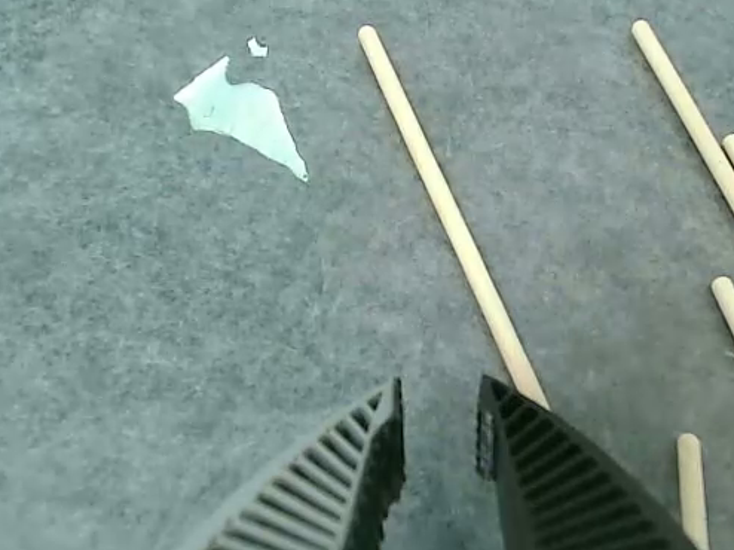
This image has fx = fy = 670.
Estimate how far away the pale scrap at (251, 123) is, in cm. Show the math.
Real span ≈ 4.0 cm
Opposite edges: (194, 80), (305, 165)
Span in pixels = √((305 - 194)² + (165 - 80)²) = 140 px
Distance from the camera = focal length · real span / span in pixels = 670 · 4.0 / 140 = 19.1 cm
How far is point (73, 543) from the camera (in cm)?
14.6
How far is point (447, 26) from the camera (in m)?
0.211
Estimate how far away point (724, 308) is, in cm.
18.8
